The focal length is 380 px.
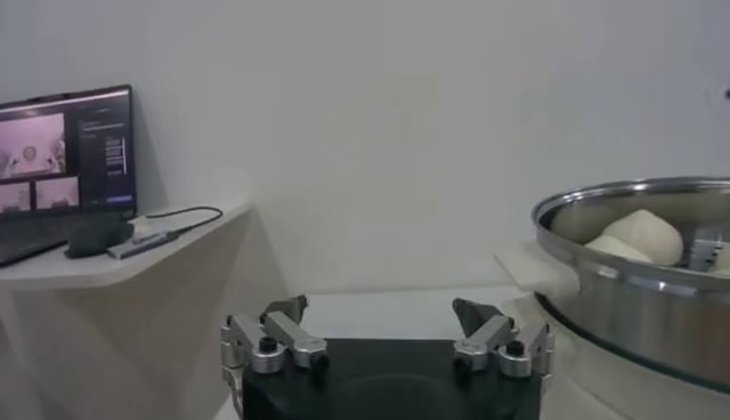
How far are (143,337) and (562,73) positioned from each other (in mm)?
1000

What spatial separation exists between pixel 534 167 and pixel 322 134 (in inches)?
14.89

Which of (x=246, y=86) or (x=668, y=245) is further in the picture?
(x=246, y=86)

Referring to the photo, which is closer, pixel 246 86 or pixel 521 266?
pixel 521 266

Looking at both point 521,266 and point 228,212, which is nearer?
point 521,266

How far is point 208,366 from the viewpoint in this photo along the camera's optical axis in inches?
32.85

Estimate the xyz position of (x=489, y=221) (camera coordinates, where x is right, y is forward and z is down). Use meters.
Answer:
(0.221, 0.674, 0.018)

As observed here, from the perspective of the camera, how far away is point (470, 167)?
25.98 inches

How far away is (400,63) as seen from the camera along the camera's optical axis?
2.107 ft

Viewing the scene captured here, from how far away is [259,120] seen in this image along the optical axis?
2.289 ft

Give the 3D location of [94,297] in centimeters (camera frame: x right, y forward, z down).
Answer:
(-61.7, 84.0, 19.3)

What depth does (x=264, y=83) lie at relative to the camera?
0.684m

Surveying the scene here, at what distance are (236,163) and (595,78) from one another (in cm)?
64.6

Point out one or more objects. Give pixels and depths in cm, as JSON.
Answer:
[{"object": "laptop", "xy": [66, 160], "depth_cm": 73.7}, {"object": "steamer wall", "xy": [639, 308], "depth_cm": 23.7}]

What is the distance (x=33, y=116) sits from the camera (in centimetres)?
75.5

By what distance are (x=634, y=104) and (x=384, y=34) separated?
0.425 meters

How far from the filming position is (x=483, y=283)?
2.287 ft

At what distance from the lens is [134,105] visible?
72.9cm
